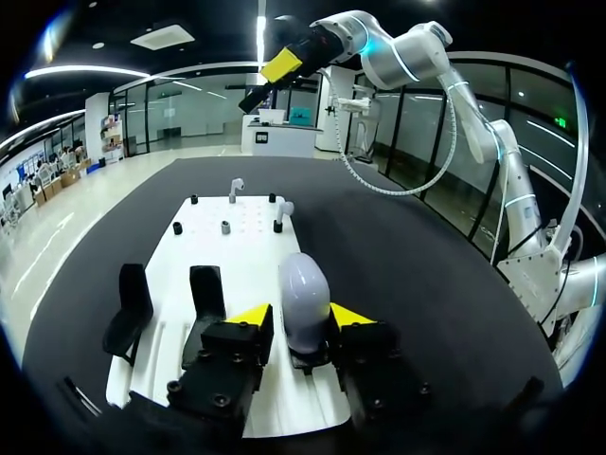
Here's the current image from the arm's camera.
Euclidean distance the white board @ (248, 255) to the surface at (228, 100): 498.1 cm
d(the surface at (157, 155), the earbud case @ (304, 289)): 508.0 cm
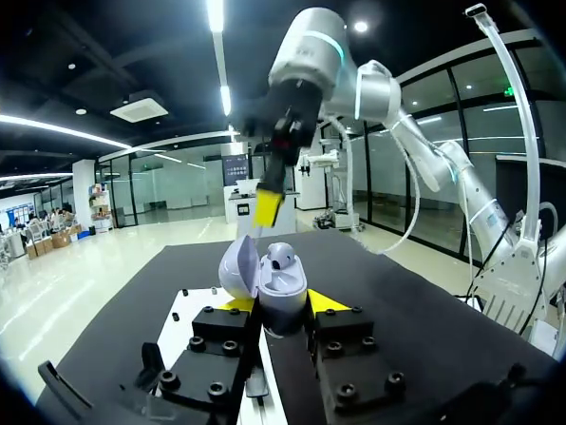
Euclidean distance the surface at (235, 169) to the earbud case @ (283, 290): 425.8 cm
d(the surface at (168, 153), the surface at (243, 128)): 539.0 cm
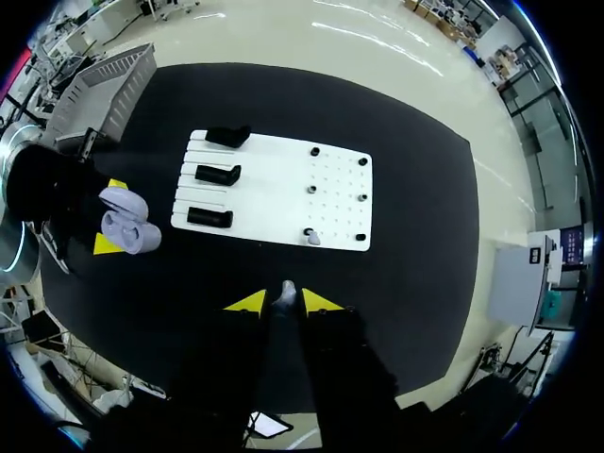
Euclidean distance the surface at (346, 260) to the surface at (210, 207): 21.0 cm
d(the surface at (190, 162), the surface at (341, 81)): 32.8 cm
